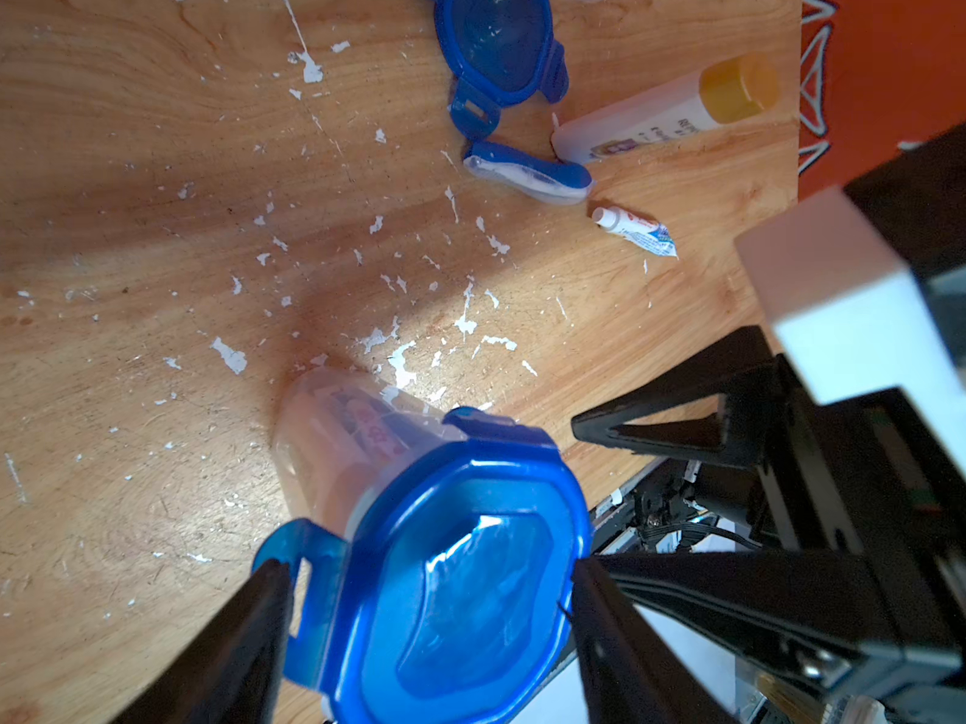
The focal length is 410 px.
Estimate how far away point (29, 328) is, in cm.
16.6
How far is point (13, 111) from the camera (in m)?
0.16
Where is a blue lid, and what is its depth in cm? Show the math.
Position in the image: (431, 639)
Edges: (303, 684), (582, 495)
Span in pixels = √((582 − 303)² + (684 − 495)²) = 337 px
Actual span ≈ 8.4 cm
Depth = focal length × actual span ÷ span in pixels = 410 × 8.4 ÷ 337 = 10.2 cm
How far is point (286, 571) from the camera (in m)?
0.09
